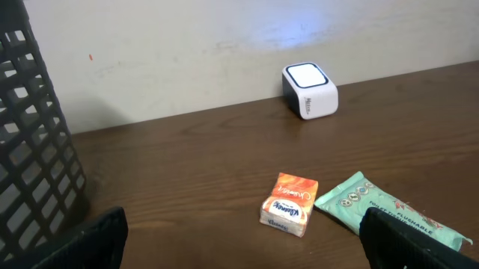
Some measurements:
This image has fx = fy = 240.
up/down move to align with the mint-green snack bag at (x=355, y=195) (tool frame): 129 mm down.
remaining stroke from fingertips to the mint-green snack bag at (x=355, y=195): 168 mm.
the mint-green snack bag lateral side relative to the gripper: Right.
